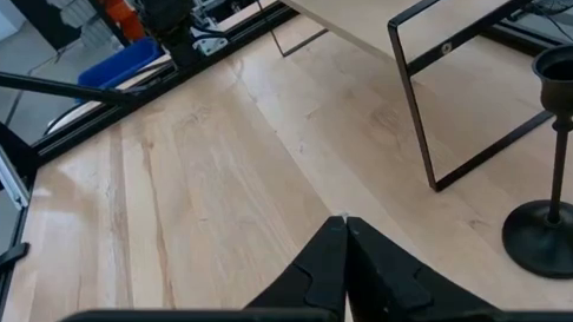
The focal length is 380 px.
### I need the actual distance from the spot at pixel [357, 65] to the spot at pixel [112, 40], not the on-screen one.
2.856 metres

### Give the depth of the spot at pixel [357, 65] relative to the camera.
0.573 metres

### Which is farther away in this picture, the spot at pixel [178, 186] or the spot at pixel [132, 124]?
the spot at pixel [132, 124]

